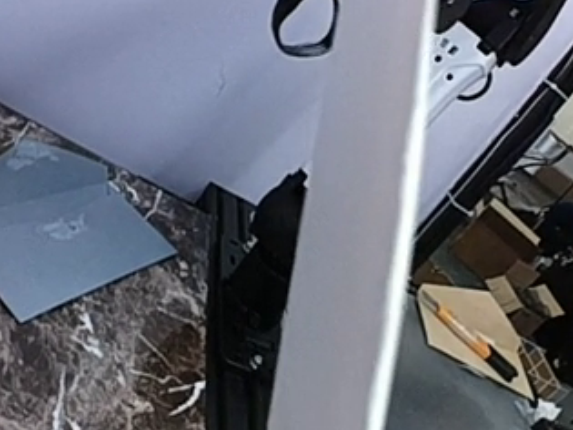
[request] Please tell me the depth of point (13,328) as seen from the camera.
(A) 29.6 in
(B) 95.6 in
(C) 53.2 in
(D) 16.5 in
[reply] D
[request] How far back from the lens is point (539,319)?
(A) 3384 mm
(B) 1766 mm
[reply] A
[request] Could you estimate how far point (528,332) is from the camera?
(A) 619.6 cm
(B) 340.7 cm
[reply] B
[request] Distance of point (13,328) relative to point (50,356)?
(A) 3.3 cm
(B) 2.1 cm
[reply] A
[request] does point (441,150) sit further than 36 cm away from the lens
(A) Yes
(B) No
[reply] A
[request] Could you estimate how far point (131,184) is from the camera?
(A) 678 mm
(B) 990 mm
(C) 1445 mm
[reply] A
